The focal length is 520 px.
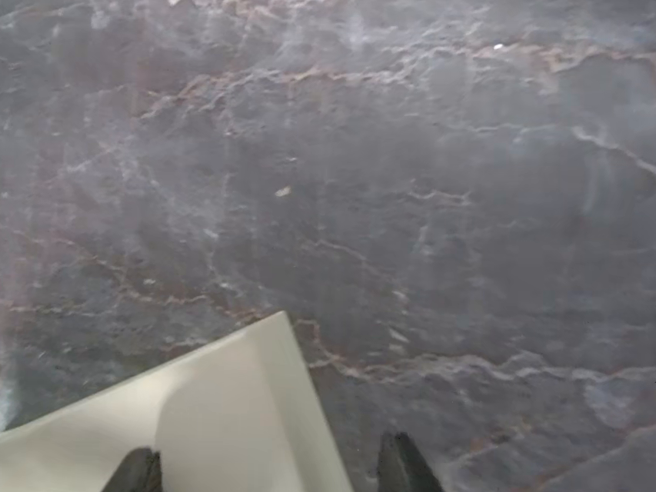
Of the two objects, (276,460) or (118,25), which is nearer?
(276,460)

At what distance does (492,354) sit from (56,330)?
0.117m

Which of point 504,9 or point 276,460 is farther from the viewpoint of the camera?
point 504,9

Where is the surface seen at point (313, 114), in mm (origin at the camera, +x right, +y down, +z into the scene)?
(-5, -33, 136)

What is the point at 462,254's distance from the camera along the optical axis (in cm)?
13.2

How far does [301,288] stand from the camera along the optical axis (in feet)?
0.445

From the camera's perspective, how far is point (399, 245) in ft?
0.437

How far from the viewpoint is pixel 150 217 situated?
0.141 meters

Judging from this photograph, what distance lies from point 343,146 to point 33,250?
0.313ft

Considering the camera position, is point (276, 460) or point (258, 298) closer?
point (276, 460)

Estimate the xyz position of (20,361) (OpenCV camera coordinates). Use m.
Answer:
(-0.090, 0.031, 0.144)

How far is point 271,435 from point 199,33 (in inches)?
4.02

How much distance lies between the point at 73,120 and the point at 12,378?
7.3 centimetres

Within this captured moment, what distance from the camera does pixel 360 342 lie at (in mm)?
134

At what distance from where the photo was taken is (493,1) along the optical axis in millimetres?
132

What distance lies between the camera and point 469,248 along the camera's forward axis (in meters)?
0.131

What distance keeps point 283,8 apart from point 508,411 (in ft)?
0.362

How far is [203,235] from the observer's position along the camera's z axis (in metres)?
0.139

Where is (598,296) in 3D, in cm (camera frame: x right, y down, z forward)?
(6.0, 1.0, 12.8)

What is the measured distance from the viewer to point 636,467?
0.416ft
